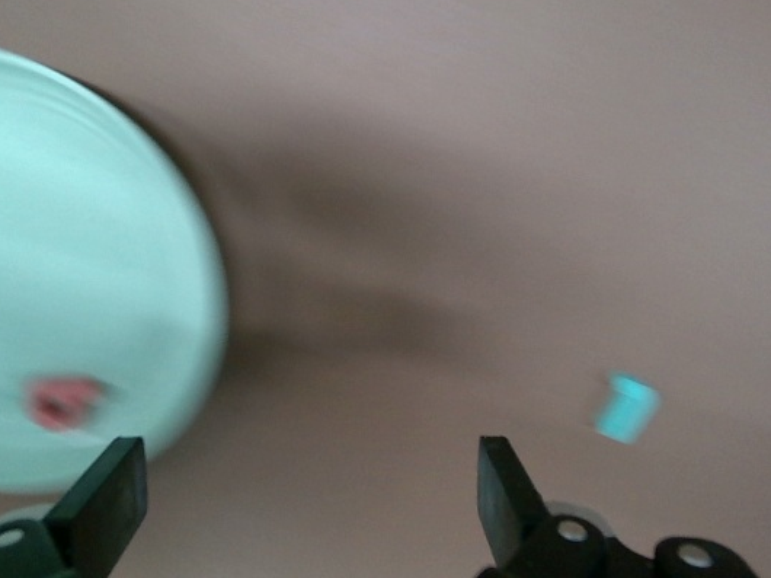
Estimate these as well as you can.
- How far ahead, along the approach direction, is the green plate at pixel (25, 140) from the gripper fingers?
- Approximately 8.2 cm.
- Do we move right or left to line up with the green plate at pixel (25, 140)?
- Left.
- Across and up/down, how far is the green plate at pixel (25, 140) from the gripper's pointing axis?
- Left by 12.7 cm / up by 9.5 cm.
